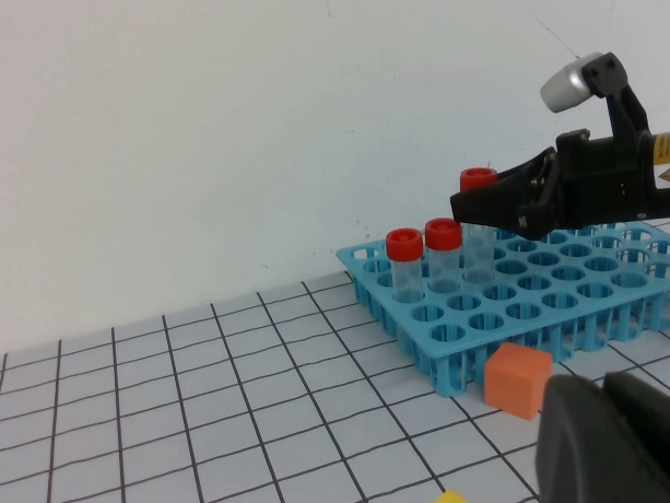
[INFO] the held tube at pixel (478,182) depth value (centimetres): 51
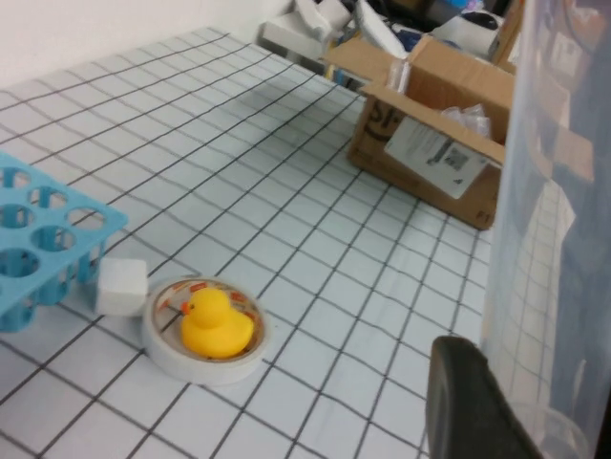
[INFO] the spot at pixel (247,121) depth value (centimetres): 76
